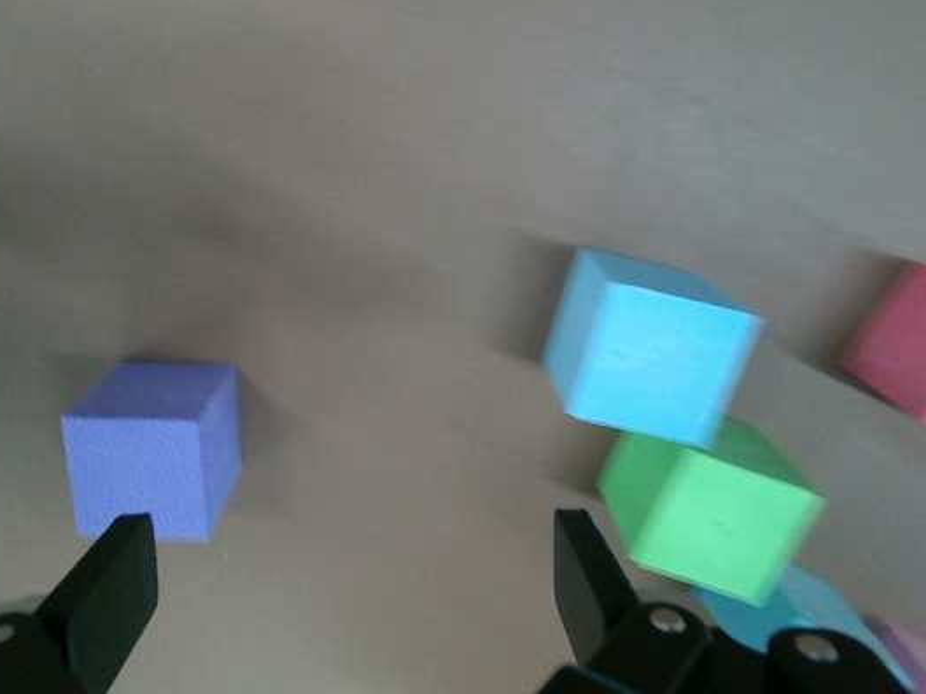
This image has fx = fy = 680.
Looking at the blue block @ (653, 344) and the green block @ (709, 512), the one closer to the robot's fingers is the blue block.
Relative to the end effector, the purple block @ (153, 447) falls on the left.
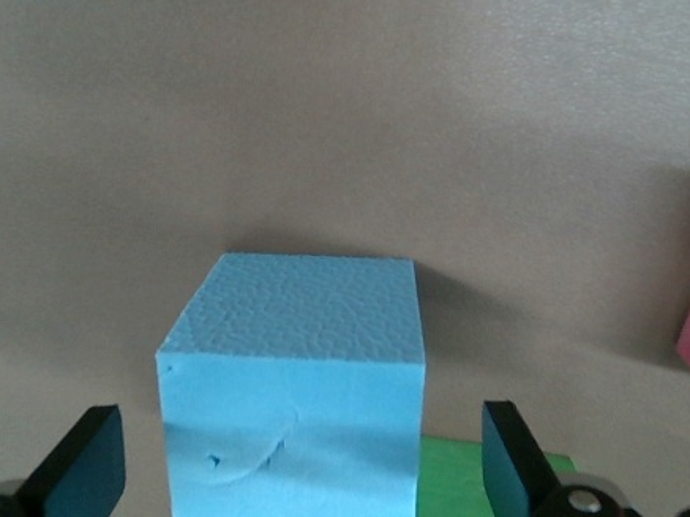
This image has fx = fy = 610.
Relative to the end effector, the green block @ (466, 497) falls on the right.
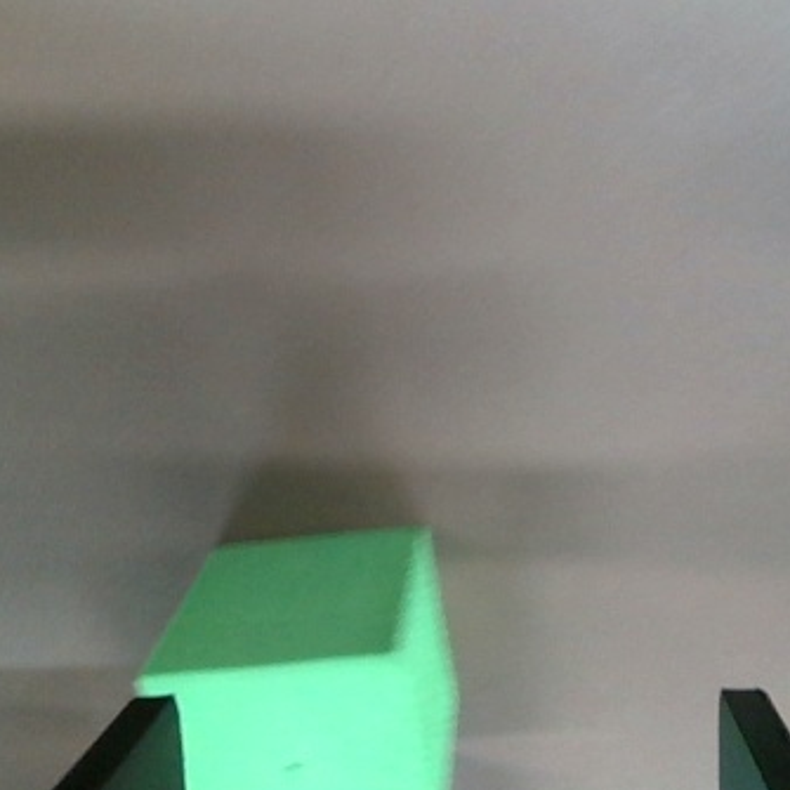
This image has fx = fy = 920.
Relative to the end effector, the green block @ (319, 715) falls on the left.
